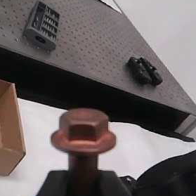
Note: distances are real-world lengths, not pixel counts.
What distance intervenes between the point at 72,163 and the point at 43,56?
600 mm

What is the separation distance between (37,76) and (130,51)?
460mm

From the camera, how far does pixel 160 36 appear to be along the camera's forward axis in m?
1.257

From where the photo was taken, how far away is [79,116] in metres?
0.103

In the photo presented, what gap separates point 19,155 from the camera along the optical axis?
0.448 m

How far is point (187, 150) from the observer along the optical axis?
933 mm

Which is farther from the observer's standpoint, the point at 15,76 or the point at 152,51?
the point at 152,51

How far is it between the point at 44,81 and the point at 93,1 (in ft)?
2.103

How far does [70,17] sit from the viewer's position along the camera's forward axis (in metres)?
0.963

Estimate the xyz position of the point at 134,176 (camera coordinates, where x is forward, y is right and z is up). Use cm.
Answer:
(67.7, 7.1, -15.3)

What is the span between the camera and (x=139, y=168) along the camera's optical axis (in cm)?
71.0

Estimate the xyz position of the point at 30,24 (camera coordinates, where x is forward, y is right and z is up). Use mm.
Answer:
(702, -138, 150)

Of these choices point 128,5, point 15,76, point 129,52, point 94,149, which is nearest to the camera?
point 94,149

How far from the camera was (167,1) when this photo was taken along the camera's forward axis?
1257mm

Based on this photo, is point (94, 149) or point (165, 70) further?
point (165, 70)

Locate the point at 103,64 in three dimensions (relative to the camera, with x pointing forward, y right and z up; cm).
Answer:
(85.5, 1.4, 8.1)

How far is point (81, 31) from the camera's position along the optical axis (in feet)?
3.074

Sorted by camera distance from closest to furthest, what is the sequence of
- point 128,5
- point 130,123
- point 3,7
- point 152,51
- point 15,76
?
1. point 15,76
2. point 3,7
3. point 130,123
4. point 152,51
5. point 128,5

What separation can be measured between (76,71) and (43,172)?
0.883ft

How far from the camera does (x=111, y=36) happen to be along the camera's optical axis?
3.541ft

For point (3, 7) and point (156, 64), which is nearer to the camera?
point (3, 7)

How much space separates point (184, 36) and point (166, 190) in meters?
0.928

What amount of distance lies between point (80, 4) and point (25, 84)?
1.702ft
